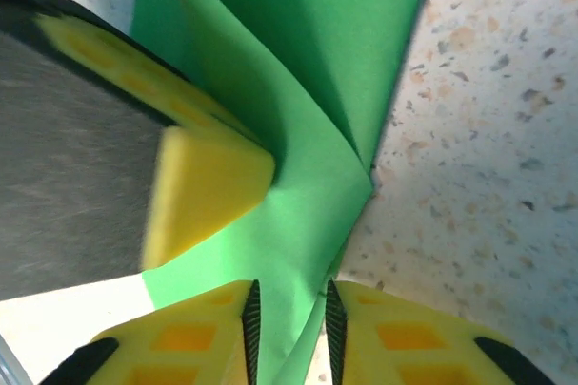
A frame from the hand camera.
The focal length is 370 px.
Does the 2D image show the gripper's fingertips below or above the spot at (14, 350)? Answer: Above.
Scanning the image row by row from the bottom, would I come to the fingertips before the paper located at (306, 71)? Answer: Yes.
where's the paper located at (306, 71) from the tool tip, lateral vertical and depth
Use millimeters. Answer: 3 mm right / 50 mm up / 28 mm forward.
